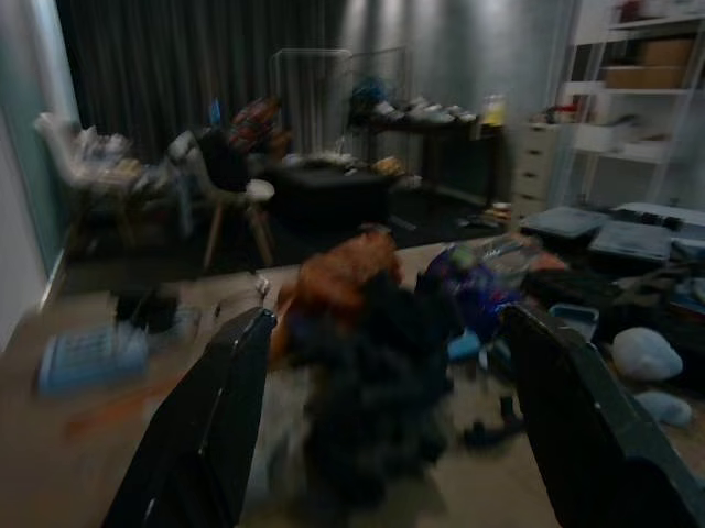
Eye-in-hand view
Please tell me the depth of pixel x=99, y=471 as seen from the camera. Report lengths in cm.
Depth: 29.3 cm.
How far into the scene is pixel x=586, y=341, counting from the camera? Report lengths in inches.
Depth: 3.3 in.
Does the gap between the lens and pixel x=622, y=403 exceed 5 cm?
yes
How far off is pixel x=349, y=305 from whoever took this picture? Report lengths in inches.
14.8 in, roughly.
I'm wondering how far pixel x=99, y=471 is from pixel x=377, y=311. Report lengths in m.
Around 0.222 m, point to point.
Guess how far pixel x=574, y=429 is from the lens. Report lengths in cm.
7.5 cm.
